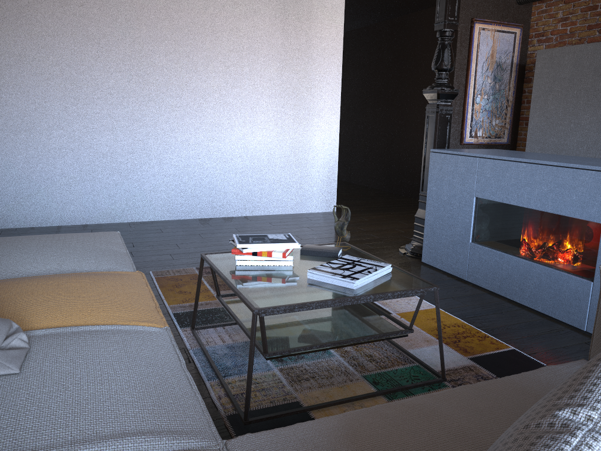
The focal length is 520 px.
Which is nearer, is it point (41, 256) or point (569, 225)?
point (41, 256)

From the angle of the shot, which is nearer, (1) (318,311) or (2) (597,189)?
(1) (318,311)

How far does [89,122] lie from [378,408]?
4.29 meters

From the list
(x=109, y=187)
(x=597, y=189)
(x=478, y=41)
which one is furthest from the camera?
(x=478, y=41)

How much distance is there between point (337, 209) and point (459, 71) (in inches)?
86.9

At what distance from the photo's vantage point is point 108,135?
4794mm

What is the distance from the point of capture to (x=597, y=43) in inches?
194

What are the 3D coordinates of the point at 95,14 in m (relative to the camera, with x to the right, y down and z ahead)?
(-1.79, -1.87, 4.55)

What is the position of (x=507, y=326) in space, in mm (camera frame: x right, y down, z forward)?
(1079, 509, 2706)

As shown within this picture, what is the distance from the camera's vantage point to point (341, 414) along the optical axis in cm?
121

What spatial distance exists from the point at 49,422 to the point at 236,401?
0.88 metres

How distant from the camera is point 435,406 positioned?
1215mm

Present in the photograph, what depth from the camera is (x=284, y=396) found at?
195cm

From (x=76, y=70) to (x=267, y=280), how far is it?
3.53 meters

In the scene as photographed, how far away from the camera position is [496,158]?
10.2ft

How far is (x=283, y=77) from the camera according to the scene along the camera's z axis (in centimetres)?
535

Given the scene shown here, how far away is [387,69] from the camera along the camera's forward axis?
7.46m

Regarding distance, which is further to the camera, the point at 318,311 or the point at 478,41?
the point at 478,41

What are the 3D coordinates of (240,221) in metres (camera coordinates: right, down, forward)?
(-0.60, -0.08, 5.22)

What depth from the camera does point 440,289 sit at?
10.7ft

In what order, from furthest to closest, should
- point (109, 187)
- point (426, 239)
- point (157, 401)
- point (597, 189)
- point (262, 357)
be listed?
1. point (109, 187)
2. point (426, 239)
3. point (597, 189)
4. point (262, 357)
5. point (157, 401)

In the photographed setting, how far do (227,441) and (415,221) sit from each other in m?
3.27

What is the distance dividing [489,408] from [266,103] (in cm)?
453
